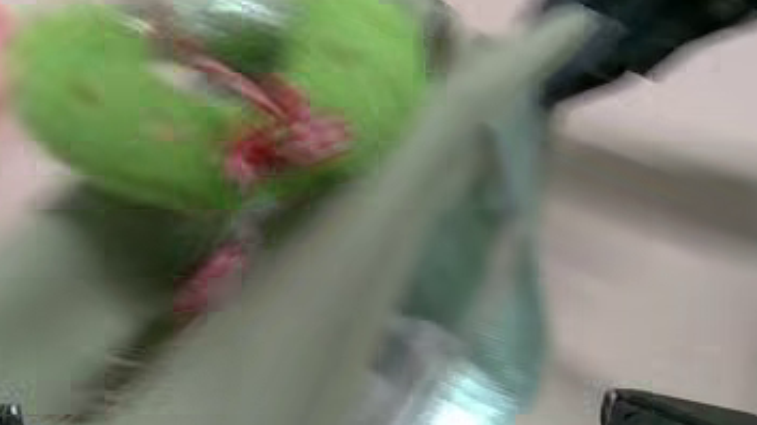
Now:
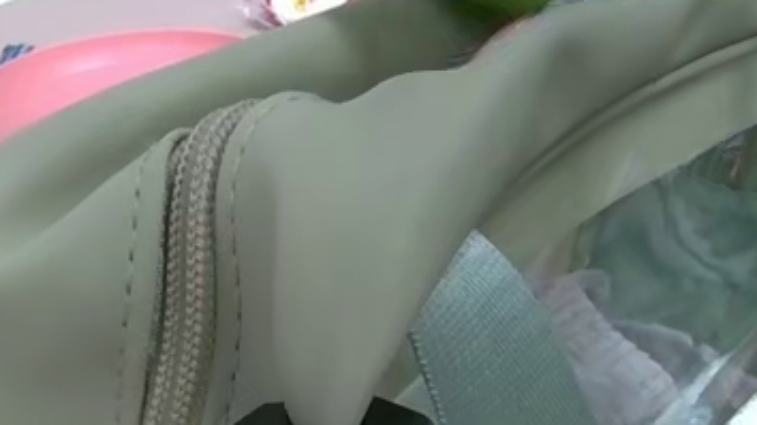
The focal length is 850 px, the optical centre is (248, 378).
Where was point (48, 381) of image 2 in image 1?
out of view
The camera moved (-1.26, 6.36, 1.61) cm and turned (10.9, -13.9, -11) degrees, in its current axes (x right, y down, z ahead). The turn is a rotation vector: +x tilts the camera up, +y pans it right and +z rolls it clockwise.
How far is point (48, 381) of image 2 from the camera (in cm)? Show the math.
In image 1: out of view, so can't triangulate
Depth by eye: about 11.5 cm
